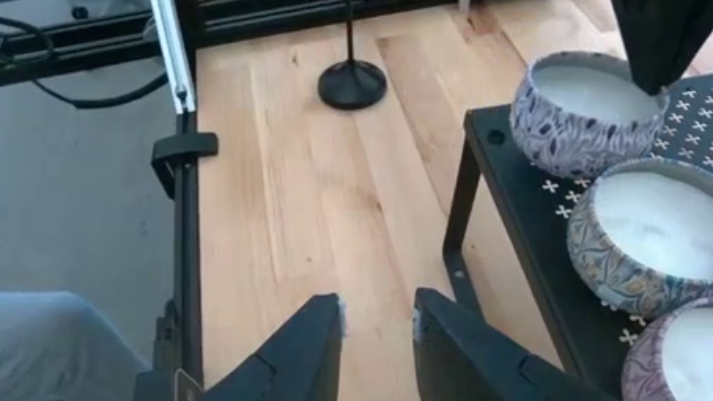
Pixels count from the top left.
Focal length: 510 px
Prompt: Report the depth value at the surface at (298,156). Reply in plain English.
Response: The surface at (298,156) lies at roughly 46.5 cm from the camera.

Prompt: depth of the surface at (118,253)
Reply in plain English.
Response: The depth of the surface at (118,253) is 127.9 cm.

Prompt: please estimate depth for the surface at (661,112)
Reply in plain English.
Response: The depth of the surface at (661,112) is 22.5 cm.

